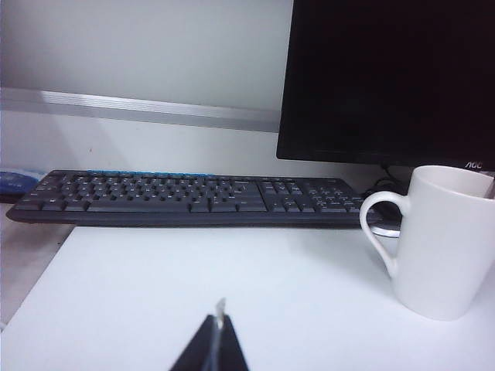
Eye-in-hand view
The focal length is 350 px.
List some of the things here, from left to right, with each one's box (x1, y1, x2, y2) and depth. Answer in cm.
- computer mouse: [0, 169, 41, 203]; 53.0 cm
- black keyboard: [7, 170, 363, 227]; 40.9 cm
- black computer monitor: [277, 0, 495, 171]; 42.4 cm
- white mug: [360, 166, 495, 320]; 28.8 cm
- computer mouse: [364, 182, 408, 237]; 47.9 cm

